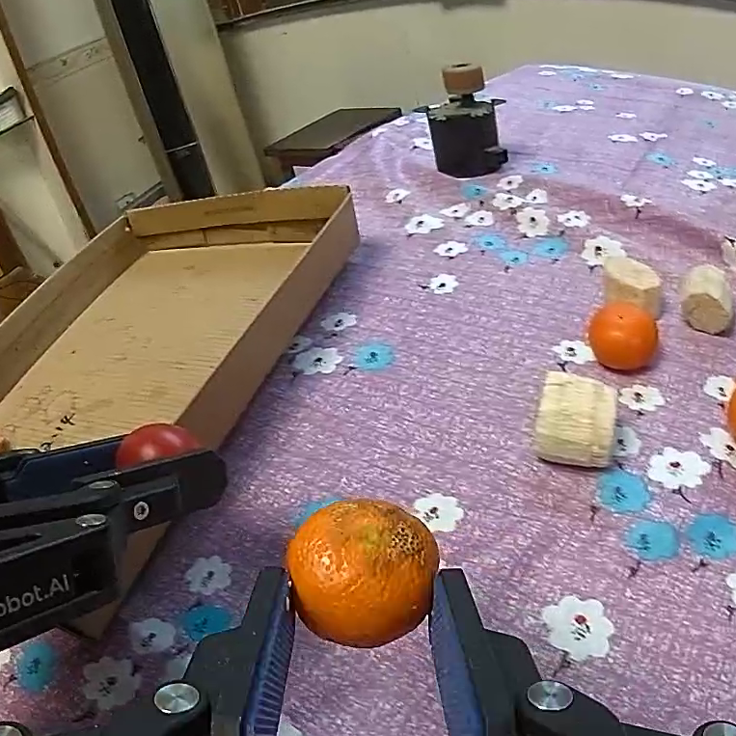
If a robot correctly reported which side of the red tomato @ [146, 444] the tangerine @ [622, 331] is on, what did it report, left or right? right
Turn the image a quarter turn anticlockwise: which of the tangerine @ [622, 331] or the orange @ [360, 561] is then nearer the left-hand edge? the tangerine
Because of the tall air conditioner, which side of the frame is the risky lane, right or left? left
From the camera's spot, on which side of the orange @ [360, 561] should I tell someone to look for the red tomato @ [146, 444], right or left? left
If one arm comes in from the left edge of the photo and another from the right, which arm is nearer to the tall air conditioner, left or right? left
Someone ordered these by distance from the lens, farthest first: the red tomato @ [146, 444], then the tall air conditioner. Is that wrong or correct? wrong
